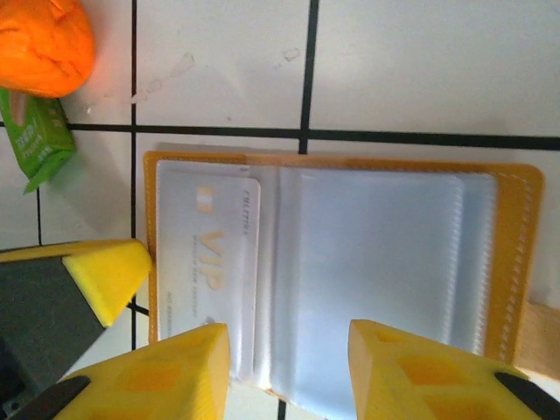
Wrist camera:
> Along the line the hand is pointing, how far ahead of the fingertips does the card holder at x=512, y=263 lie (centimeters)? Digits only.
1.6
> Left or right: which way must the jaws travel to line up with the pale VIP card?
left
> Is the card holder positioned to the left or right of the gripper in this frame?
right
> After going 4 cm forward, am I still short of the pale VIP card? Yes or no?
yes
